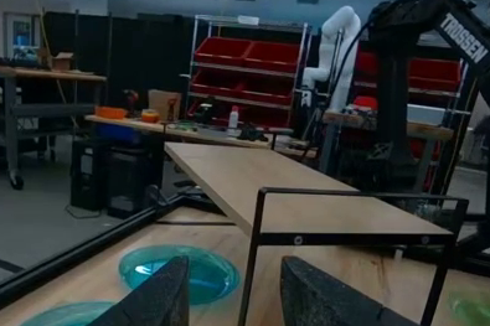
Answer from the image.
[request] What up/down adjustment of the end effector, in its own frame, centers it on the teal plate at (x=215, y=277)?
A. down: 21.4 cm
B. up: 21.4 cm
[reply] A
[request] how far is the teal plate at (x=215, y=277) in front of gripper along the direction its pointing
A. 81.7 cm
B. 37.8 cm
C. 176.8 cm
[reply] B
